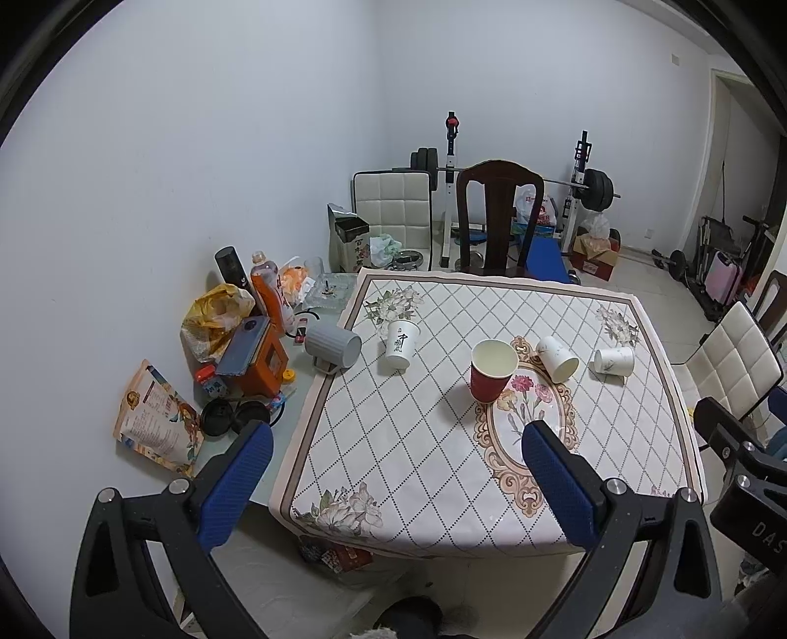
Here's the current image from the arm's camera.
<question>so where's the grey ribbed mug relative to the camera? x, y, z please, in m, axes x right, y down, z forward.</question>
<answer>(-0.132, 0.022, 0.621)</answer>
